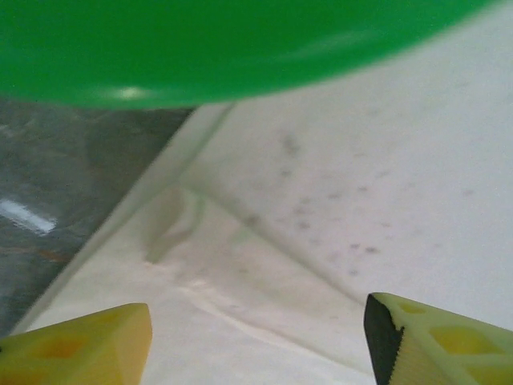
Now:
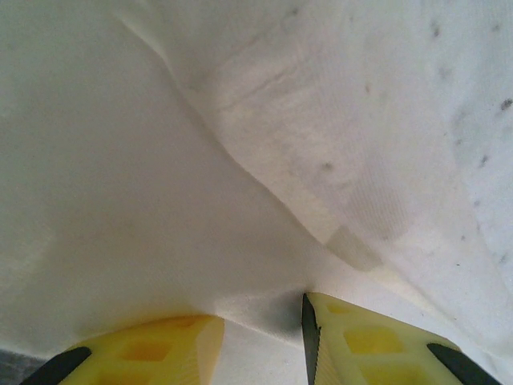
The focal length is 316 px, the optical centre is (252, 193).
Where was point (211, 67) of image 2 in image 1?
[157, 260]
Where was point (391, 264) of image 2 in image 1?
[276, 344]
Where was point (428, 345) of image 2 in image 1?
on the gripper
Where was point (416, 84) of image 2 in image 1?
[269, 256]
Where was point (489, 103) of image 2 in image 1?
[320, 259]
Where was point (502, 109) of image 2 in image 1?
[331, 261]
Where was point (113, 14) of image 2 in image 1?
[114, 247]
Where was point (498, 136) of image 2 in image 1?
[334, 274]
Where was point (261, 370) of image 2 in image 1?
out of view
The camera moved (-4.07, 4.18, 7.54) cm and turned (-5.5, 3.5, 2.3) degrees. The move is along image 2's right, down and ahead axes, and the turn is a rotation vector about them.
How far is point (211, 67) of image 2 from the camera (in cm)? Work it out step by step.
In image 1: (157, 260)
Lens distortion: small
Without the rotation = (157, 260) rotated by (5.5, -3.5, -2.3) degrees = (139, 234)
Parallax in y = 234 - 67 = 167 px
Pixels from centre = 234 - 193 = 41 px
Depth = (focal length * move down - pixels from centre * move ahead) / parallax = (316 * 4.18 - 41 * 7.54) / 167 = (1320.88 - 309.14) / 167 = 1011.74 / 167 = 6.1 cm
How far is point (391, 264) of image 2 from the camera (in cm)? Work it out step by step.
In image 1: (276, 344)
Lens distortion: small
Without the rotation = (276, 344) rotated by (5.5, -3.5, -2.3) degrees = (261, 307)
Parallax in x = 261 - 391 = -130 px
Pixels from centre = 261 - 252 = 9 px
Depth = (focal length * move right - pixels from centre * move ahead) / parallax = (316 * (-4.07) - 9 * 7.54) / (-130) = (-1286.12 - 67.86) / (-130) = -1353.98 / (-130) = 10.4 cm
